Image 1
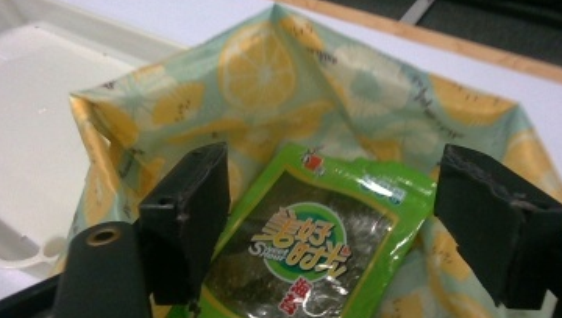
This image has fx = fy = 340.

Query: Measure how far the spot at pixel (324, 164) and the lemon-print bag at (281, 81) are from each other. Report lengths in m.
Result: 0.068
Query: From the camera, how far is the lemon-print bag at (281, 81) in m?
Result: 0.187
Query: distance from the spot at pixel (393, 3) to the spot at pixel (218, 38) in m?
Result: 1.640
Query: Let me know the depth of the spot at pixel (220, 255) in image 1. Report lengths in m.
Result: 0.207
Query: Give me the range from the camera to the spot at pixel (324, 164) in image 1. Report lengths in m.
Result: 0.228
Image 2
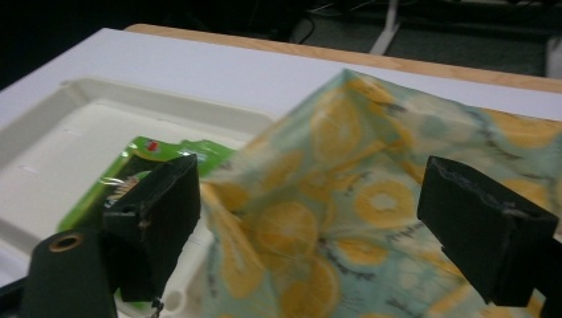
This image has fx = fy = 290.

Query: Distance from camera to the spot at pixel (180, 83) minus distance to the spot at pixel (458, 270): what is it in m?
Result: 0.210
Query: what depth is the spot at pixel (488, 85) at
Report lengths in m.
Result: 0.338
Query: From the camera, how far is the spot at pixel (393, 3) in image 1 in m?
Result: 1.552
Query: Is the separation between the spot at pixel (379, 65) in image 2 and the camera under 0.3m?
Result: No
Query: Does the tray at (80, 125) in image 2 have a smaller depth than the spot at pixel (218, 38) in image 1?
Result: No
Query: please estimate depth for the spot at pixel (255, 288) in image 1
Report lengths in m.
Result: 0.191
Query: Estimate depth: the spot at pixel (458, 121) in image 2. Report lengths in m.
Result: 0.166
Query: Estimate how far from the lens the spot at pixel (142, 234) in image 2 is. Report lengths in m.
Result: 0.064
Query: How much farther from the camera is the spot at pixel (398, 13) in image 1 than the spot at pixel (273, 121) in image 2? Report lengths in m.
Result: 1.213
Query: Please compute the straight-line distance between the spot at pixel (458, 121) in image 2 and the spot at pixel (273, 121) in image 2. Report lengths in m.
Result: 0.166
